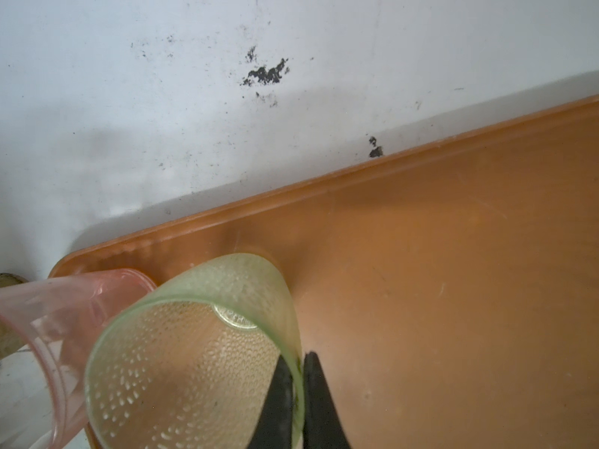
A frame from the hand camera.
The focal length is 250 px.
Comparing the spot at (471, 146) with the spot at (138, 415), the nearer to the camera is the spot at (138, 415).
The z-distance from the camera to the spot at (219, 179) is 160 millimeters.
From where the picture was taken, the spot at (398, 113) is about 147 millimeters away.
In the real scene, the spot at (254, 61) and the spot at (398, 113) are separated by 91 millimeters, point to point.
